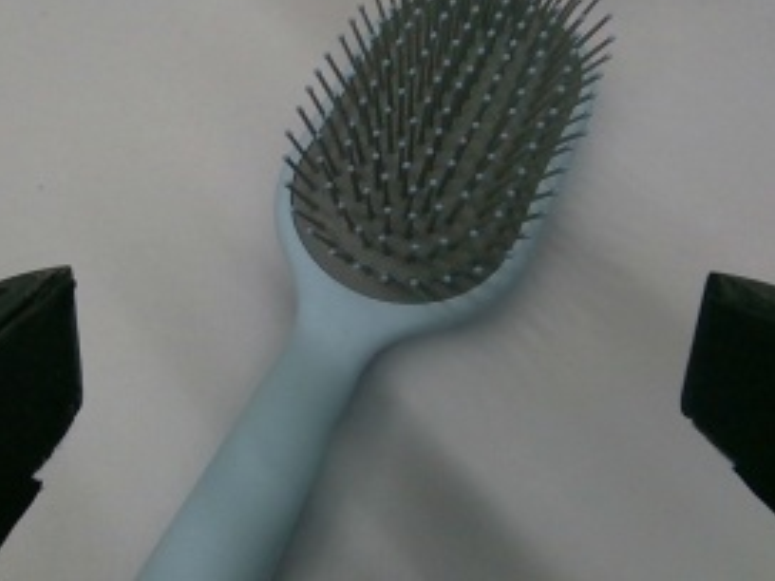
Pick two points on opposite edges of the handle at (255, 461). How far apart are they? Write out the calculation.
Actual size: about 2.1 cm
Edges: (227, 444), (307, 493)
Size in pixels = sqrt((307 - 227)^2 + (493 - 444)^2) = 94 px
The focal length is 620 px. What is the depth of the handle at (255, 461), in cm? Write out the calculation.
Distance = focal length * actual size / size in pixels = 620 * 2.1 / 94 = 13.9 cm
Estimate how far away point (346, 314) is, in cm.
15.4
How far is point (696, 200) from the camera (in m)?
0.179
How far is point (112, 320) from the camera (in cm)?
17.6
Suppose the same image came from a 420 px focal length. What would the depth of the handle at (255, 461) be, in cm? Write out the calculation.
Distance = focal length * actual size / size in pixels = 420 * 2.1 / 94 = 9.4 cm
